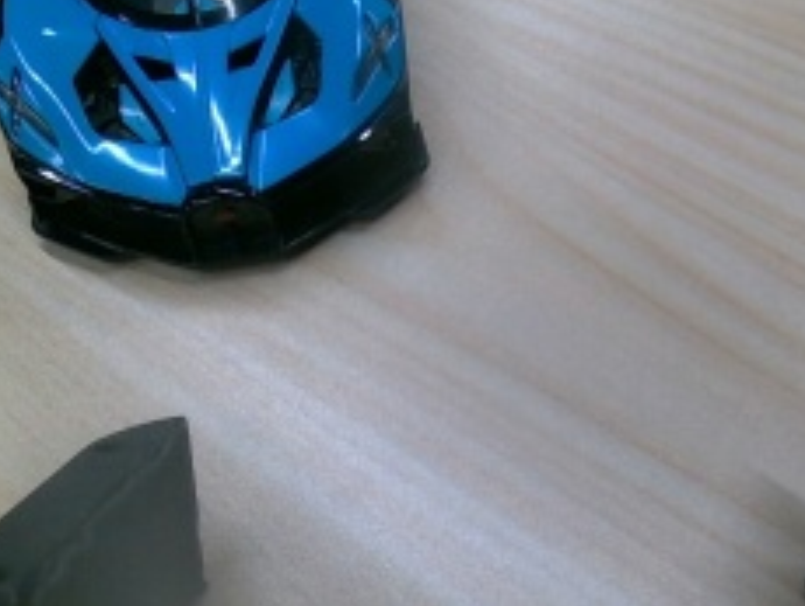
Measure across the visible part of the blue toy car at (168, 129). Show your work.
Real span ~ 6.4 cm
Endpoints: (1, 129), (418, 129)
Apparent span = 418 - 1 = 417 px
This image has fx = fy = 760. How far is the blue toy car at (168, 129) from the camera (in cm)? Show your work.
Depth = focal length * real span / apparent span = 760 * 6.4 / 417 = 11.7 cm
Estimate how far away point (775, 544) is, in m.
0.104
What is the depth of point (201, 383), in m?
0.116
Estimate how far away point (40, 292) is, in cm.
12.5
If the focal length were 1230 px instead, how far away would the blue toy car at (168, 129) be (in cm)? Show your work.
Depth = focal length * real span / apparent span = 1230 * 6.4 / 417 = 18.9 cm
